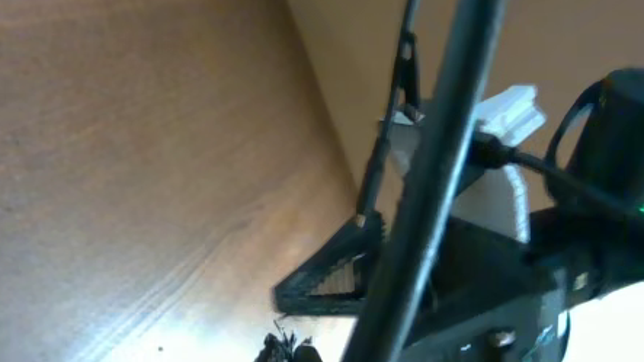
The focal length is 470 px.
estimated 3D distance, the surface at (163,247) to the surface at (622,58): 74 cm
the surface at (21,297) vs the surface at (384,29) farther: the surface at (384,29)
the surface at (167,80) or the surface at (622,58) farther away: the surface at (622,58)
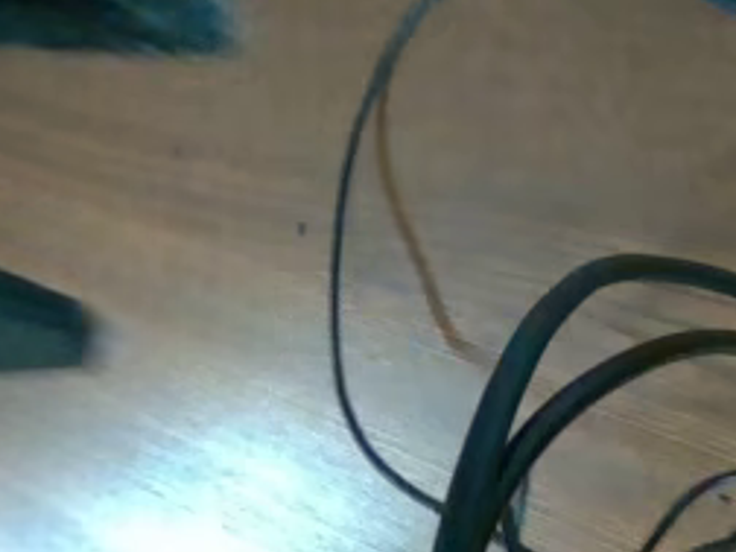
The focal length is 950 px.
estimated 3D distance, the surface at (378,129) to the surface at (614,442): 16 cm
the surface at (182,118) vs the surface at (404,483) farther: the surface at (182,118)
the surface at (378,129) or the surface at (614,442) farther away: the surface at (378,129)
